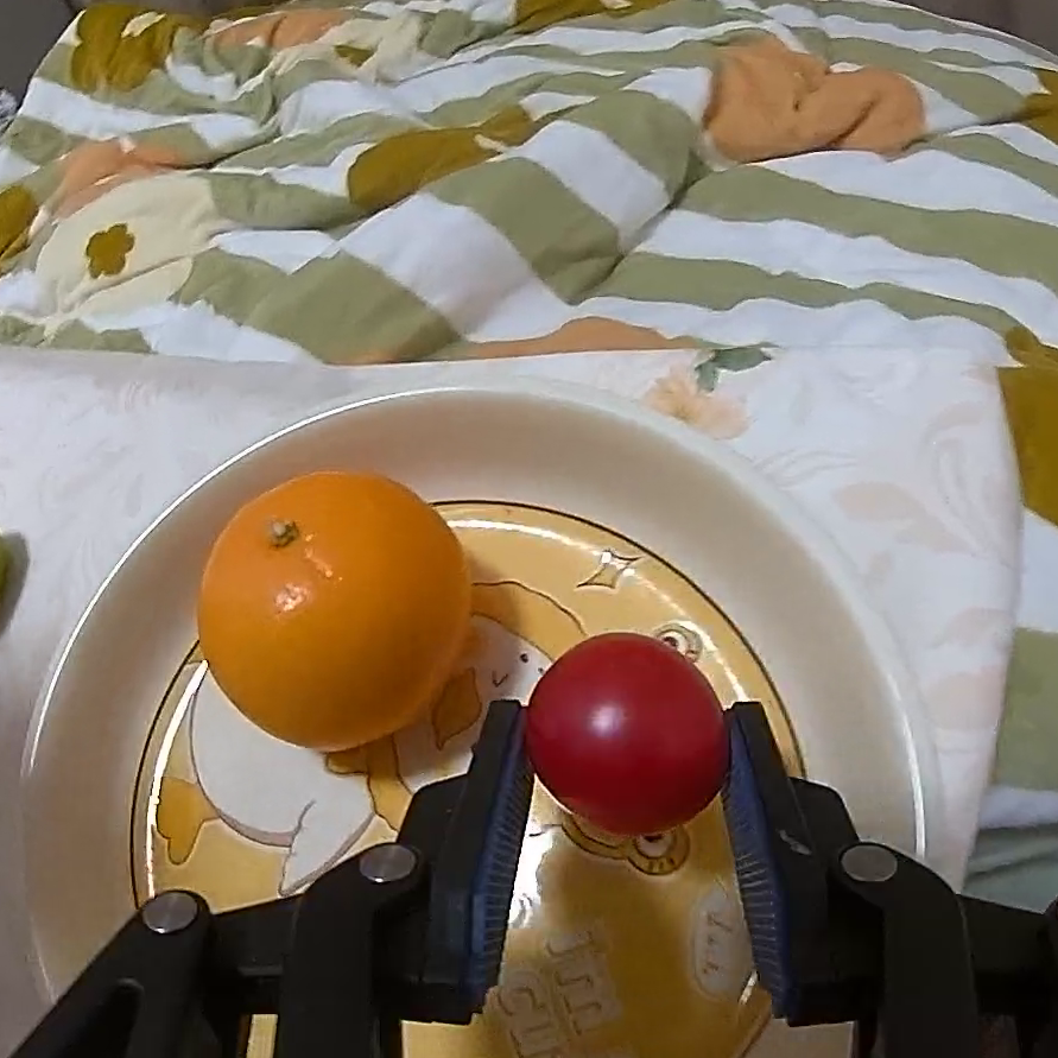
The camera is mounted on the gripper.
I'm about to grab the small glossy red fruit seen at (621, 720). How wide is it, in m? -> I'd put it at 0.032 m.
Guess how far the green-striped quilt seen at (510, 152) is from the lens. Report lengths in m. -> That's 0.498 m.
